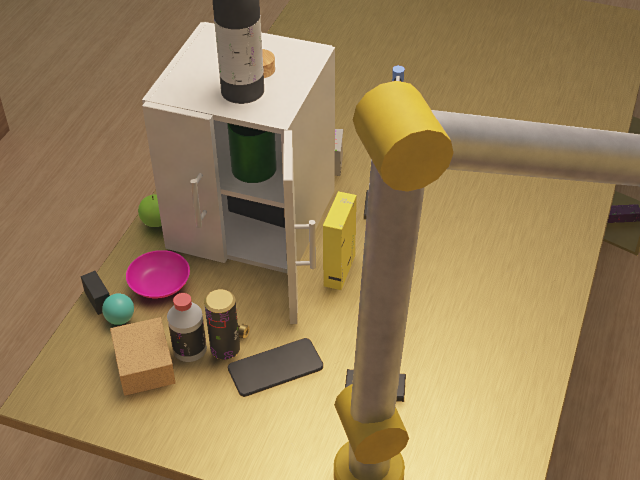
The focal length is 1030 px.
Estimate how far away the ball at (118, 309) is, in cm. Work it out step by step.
Actual span ≈ 5.5 cm
Edges: (102, 309), (133, 309)
Span in pixels = 133 − 102 = 31 px
Distance = focal length × actual span ÷ span in pixels = 1030 × 5.5 ÷ 31 = 182.7 cm
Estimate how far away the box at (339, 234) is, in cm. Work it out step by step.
Actual span ≈ 18.5 cm
Edges: (338, 289), (340, 192)
Span in pixels = √((340 − 338)² + (289 − 192)²) = 97 px
Distance = focal length × actual span ÷ span in pixels = 1030 × 18.5 ÷ 97 = 196.4 cm
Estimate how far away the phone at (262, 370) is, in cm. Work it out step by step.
Actual span ≈ 15.6 cm
Edges: (233, 381), (316, 352)
Span in pixels = √((316 − 233)² + (381 − 352)²) = 88 px
Distance = focal length × actual span ÷ span in pixels = 1030 × 15.6 ÷ 88 = 182.6 cm
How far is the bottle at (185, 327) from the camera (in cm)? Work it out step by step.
Actual span ≈ 6.0 cm
Edges: (169, 330), (203, 324)
Span in pixels = √((203 − 169)² + (330 − 324)²) = 35 px
Distance = focal length × actual span ÷ span in pixels = 1030 × 6.0 ÷ 35 = 176.6 cm
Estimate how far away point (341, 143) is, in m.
2.136
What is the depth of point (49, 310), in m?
3.102
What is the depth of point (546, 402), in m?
1.749
